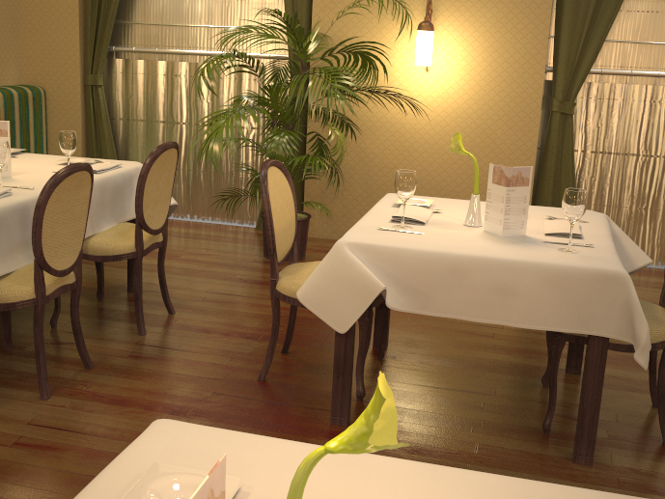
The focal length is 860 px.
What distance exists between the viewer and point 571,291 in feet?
9.90

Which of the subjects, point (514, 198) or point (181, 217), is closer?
point (514, 198)

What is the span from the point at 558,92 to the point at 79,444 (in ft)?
13.6

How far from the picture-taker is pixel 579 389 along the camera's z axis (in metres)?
3.89

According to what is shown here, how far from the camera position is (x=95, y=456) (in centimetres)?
303

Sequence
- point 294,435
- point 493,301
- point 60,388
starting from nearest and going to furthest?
point 493,301 < point 294,435 < point 60,388

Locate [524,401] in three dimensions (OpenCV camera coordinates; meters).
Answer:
(0.82, 0.65, 3.72)

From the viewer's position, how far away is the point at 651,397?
373 centimetres

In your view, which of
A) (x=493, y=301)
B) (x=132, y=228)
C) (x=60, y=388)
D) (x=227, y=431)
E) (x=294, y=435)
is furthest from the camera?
(x=132, y=228)

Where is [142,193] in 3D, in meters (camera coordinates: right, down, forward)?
(-0.91, -0.27, 4.06)

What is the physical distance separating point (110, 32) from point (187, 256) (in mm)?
2059

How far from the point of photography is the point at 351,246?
10.4 feet

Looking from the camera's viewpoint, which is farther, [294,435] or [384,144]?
[384,144]

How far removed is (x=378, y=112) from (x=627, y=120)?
67.4 inches

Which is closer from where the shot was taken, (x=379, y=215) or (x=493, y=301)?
(x=493, y=301)

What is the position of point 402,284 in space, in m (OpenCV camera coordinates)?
(0.26, 0.13, 3.15)

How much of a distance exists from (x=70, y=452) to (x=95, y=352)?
985 mm

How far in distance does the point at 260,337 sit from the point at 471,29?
2.86 metres

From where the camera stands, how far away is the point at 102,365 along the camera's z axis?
12.6 ft

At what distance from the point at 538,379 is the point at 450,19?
9.64 ft

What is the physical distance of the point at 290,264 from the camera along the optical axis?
388 centimetres

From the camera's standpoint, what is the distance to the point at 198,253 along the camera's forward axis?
5.87m

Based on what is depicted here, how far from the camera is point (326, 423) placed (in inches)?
134
